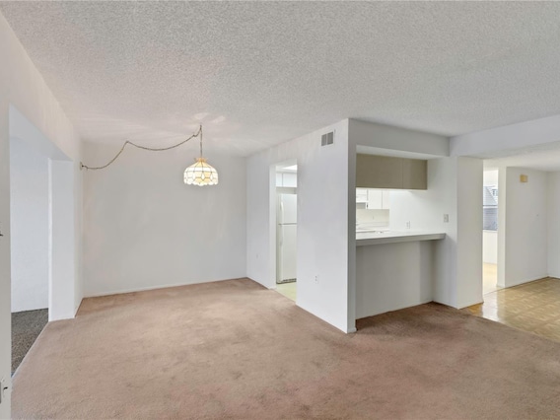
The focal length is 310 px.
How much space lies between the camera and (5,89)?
5.94 feet

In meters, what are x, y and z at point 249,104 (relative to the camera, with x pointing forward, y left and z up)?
(3.10, 0.29, 1.05)

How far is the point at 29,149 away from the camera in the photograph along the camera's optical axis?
461cm

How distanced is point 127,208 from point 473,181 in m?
5.49

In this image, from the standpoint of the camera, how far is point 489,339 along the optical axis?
326 centimetres

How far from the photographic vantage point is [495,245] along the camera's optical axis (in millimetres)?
7450

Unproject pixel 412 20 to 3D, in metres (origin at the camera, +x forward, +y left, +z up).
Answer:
(1.65, -0.71, 1.02)

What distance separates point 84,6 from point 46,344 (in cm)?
331

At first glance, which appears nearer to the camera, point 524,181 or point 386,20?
point 386,20

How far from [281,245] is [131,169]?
2898 millimetres

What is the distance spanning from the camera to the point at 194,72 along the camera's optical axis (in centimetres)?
237

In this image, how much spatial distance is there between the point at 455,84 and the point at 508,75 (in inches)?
13.9

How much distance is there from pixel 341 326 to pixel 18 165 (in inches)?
193

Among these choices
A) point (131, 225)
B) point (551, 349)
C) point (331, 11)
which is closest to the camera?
point (331, 11)

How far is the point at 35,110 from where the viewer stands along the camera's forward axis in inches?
94.4

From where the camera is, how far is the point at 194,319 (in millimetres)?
4030

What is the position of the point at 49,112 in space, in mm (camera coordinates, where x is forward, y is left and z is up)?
(2833, 2013, 852)

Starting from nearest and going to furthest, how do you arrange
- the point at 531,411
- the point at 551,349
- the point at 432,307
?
the point at 531,411
the point at 551,349
the point at 432,307

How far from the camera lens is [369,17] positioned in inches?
64.1

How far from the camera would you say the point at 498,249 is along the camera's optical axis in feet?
17.8

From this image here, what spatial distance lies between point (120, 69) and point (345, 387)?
9.71 ft
